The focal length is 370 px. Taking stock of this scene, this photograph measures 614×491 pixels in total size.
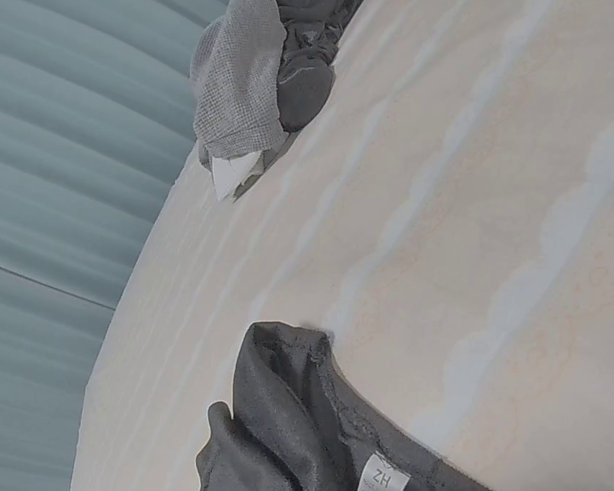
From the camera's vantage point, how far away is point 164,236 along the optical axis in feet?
2.79

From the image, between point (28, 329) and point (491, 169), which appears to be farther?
point (28, 329)

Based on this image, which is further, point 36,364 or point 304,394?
point 36,364

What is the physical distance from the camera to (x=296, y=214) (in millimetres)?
263

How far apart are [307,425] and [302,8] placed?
406 mm

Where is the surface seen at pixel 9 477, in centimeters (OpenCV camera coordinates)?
(-169.8, 115.0, 146.9)

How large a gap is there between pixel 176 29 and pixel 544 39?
154.9 centimetres

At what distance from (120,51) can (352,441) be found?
1.61m

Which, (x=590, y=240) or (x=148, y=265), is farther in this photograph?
(x=148, y=265)

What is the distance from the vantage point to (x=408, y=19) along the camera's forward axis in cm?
27.8

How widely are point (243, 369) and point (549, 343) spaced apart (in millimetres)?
130

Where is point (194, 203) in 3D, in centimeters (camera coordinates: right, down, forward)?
(-20.1, -7.9, 67.2)

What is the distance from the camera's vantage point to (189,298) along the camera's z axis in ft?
1.35

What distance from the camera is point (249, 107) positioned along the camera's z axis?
0.32 meters

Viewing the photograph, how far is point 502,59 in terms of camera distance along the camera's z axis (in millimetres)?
163

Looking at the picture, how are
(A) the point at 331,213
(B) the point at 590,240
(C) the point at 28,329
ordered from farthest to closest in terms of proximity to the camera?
(C) the point at 28,329 → (A) the point at 331,213 → (B) the point at 590,240

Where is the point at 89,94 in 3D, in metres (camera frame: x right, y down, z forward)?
(-0.808, -0.603, 1.309)

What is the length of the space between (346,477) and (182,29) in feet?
5.37

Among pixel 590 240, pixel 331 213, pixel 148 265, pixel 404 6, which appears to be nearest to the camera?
pixel 590 240

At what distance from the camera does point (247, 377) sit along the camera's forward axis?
0.16 meters

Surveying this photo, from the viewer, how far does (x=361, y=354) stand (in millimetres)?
147

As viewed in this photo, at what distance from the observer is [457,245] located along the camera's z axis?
13.3cm

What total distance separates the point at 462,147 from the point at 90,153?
154.1 cm
